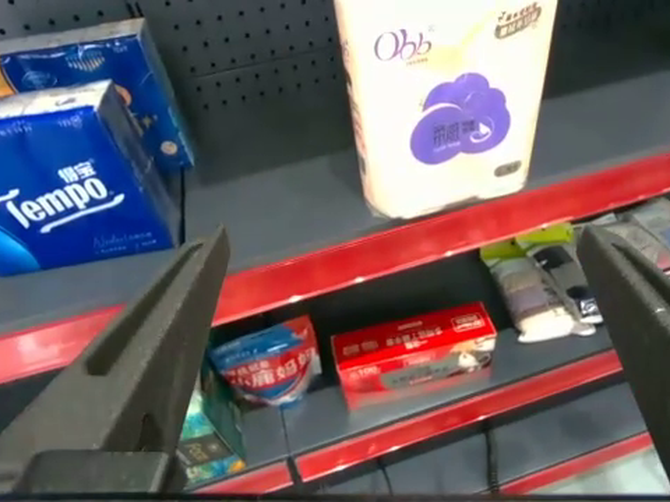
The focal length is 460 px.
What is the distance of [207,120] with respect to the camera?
603mm

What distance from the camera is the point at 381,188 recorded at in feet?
1.29

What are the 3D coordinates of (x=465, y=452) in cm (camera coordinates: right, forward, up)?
(29.5, 100.2, -45.8)

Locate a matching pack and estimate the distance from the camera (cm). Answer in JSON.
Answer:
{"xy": [443, 103], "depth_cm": 34.3}

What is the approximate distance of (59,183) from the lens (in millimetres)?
368

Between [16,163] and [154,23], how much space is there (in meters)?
0.27

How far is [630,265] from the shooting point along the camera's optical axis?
0.327 feet

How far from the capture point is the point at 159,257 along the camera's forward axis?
1.390 feet

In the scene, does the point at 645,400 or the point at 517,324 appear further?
the point at 517,324

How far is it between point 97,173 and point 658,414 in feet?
1.26

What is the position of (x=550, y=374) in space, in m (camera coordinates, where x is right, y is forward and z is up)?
(0.352, 0.713, -0.202)

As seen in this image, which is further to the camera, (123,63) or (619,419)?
(619,419)

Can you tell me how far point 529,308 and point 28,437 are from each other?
791mm

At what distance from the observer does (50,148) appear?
34.7cm

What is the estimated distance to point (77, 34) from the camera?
443mm

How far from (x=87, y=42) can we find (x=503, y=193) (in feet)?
1.31

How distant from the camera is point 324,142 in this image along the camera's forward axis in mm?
525

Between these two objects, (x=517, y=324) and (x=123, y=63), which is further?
(x=517, y=324)
